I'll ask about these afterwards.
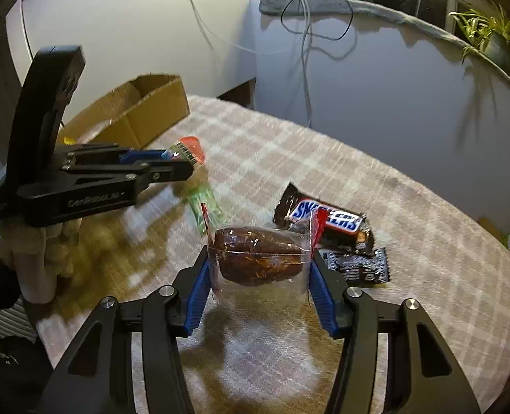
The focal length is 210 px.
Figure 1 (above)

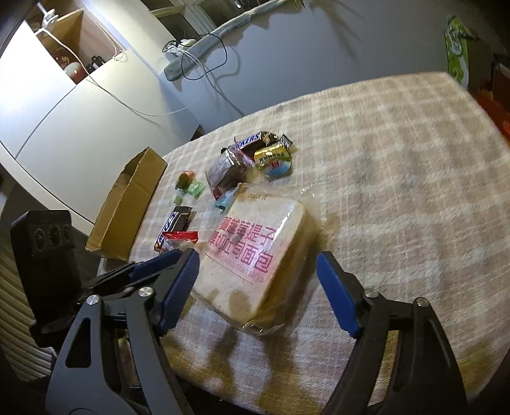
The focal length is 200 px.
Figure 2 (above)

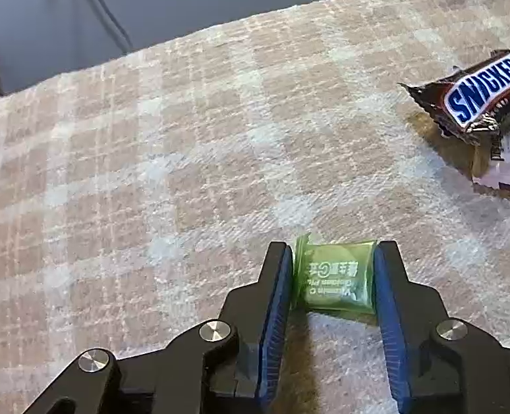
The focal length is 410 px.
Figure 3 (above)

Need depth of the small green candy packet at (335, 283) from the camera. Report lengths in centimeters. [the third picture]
About 12cm.
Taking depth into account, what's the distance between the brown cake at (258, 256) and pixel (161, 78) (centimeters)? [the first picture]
About 33cm.
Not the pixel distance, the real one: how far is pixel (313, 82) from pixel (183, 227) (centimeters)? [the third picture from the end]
About 60cm.
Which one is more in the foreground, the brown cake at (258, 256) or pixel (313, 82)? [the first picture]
The brown cake at (258, 256).
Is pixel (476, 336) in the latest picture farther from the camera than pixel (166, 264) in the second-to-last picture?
No.
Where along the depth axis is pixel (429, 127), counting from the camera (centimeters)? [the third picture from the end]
About 39cm.
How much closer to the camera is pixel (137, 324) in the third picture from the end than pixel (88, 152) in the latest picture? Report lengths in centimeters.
12cm.
